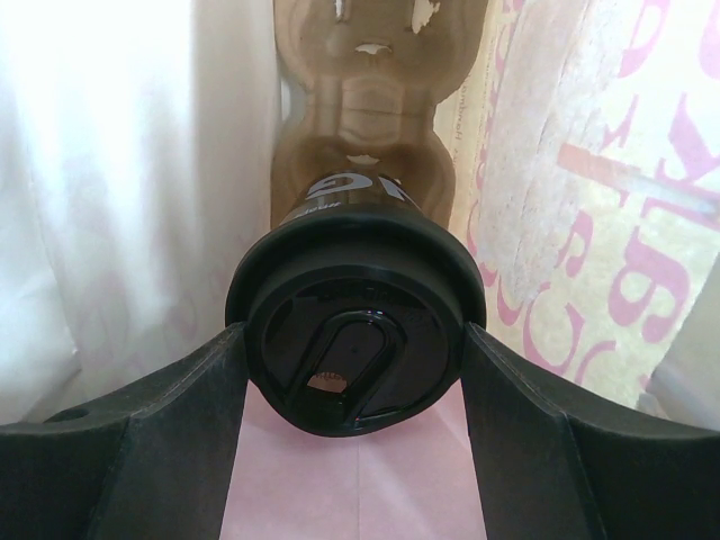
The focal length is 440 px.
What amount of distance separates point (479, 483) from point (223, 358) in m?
0.075

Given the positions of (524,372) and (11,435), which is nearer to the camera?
(11,435)

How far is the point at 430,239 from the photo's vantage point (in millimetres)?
132

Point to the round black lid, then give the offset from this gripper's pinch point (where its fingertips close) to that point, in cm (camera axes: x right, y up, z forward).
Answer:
[351, 326], offset (-0.1, 0.3, -1.3)

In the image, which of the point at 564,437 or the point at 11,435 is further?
the point at 564,437

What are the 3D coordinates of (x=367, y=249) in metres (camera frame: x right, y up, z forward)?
(0.002, 0.007, 0.128)

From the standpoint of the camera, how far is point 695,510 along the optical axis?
0.046 metres

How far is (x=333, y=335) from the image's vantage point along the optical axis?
0.453ft

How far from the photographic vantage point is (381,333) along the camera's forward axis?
0.451 ft

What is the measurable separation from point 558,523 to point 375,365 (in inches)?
3.08

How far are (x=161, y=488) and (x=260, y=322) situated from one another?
6.2 centimetres

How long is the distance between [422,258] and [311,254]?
33 millimetres

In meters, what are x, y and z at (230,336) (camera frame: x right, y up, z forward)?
(-0.037, -0.017, 0.124)

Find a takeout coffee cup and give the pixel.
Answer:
(358, 146)

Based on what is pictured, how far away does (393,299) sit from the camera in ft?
0.429

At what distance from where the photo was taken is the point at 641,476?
5.1 cm

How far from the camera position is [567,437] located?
0.067 metres

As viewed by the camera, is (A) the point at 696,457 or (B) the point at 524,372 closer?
(A) the point at 696,457

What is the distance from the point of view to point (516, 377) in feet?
0.309
